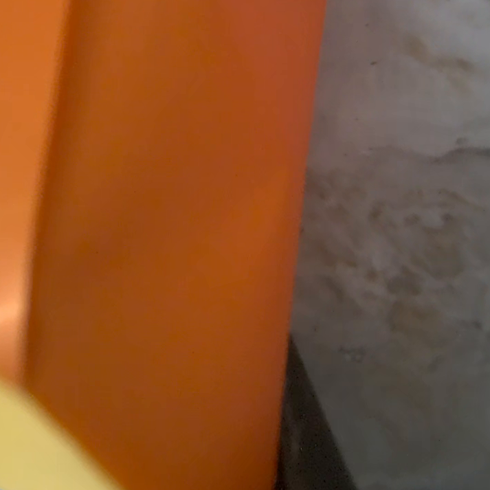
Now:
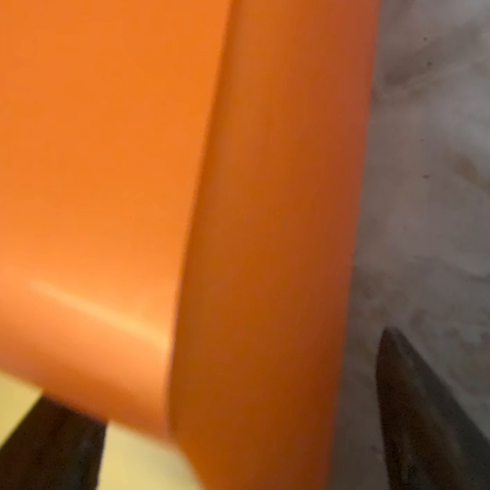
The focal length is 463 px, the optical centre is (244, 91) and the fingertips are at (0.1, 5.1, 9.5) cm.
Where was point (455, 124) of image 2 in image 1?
[401, 3]
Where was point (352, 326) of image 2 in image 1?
[308, 230]
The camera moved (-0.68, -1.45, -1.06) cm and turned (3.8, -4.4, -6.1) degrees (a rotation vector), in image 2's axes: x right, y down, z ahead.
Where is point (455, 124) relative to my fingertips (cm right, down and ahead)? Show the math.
In image 1: (401, 3)
Lens distortion: small, but non-square pixels can throw off triangulation
Estimated depth ≈ 11.0 cm
Right of the camera = (x - centre x) * depth / focal length = (455 - 244) * 11.0 / 463 = 5.0 cm
Down from the camera = (y - centre y) * depth / focal length = (124 - 91) * 11.0 / 463 = 0.8 cm
From the fingertips = (right, down, depth) - fingertips = (5.0, 0.8, 11.0) - (0.1, 5.1, 9.5) = (4.9, -4.3, 1.5) cm
Between the fingers? no
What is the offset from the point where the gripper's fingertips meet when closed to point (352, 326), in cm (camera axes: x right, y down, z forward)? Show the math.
In image 1: (308, 230)
Lens distortion: small, but non-square pixels can throw off triangulation
Estimated depth ≈ 10.8 cm
Right of the camera ≈ 2.5 cm
Down from the camera ≈ 5.1 cm
From the fingertips = (right, down, depth) - fingertips = (2.5, 5.1, 10.8) - (0.1, 5.1, 9.5) = (2.4, 0.0, 1.3) cm
Between the fingers? maybe
